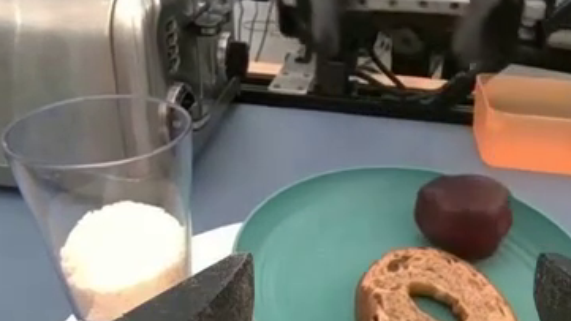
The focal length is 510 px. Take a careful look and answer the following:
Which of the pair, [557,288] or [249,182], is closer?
[557,288]

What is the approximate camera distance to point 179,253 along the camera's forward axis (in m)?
0.287

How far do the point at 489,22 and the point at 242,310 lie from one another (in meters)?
0.265

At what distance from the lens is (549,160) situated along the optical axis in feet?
1.736

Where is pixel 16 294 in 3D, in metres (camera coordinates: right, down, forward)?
(-0.185, 0.094, 0.372)

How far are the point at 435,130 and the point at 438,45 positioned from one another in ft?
0.933

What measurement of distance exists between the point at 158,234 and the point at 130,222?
0.019m

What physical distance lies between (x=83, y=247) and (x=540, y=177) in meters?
0.462

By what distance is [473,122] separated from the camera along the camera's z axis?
2.120 ft

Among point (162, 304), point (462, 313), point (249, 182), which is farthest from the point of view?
point (249, 182)

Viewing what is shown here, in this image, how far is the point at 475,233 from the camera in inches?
14.36

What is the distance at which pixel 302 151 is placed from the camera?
0.573m

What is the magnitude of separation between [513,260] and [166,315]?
363 mm

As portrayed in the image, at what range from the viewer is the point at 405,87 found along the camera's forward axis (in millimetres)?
710

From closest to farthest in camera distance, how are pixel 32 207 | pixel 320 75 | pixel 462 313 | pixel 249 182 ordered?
1. pixel 32 207
2. pixel 462 313
3. pixel 249 182
4. pixel 320 75

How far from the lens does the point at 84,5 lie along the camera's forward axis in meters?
0.406

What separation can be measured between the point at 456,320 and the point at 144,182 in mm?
218

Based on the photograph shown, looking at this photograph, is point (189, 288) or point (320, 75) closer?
point (189, 288)

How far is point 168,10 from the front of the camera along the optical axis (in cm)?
44.6

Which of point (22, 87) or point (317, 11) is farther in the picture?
point (22, 87)

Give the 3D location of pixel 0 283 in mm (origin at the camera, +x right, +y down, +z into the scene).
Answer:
(-200, 88, 382)

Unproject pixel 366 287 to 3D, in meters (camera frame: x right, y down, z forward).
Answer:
(0.054, 0.084, 0.331)

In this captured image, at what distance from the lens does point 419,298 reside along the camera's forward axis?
345 millimetres
